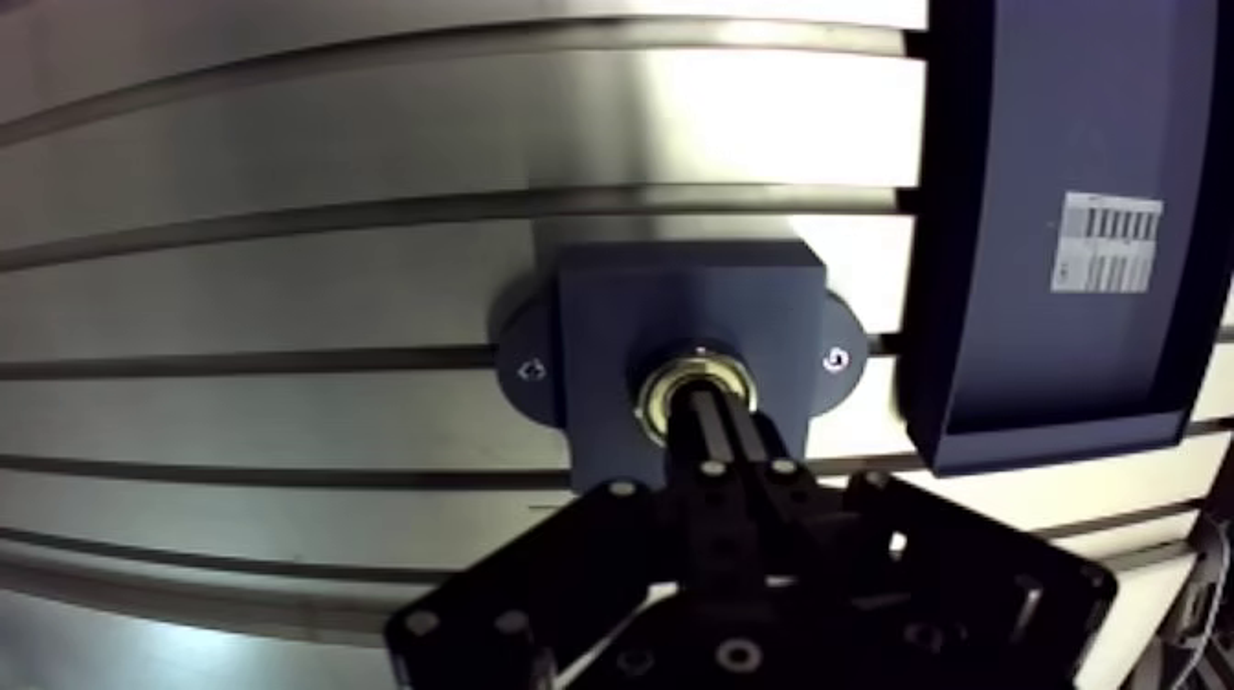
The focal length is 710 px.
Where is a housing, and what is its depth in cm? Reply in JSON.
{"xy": [625, 301], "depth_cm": 19.3}
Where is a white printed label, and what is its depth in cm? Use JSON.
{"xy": [1106, 244], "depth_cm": 19.9}
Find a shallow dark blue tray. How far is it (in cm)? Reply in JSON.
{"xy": [1084, 111], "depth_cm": 17.9}
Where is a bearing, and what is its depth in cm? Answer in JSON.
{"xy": [652, 395], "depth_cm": 19.4}
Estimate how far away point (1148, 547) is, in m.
0.275
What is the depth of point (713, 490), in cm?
12.8
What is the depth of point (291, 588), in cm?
28.2
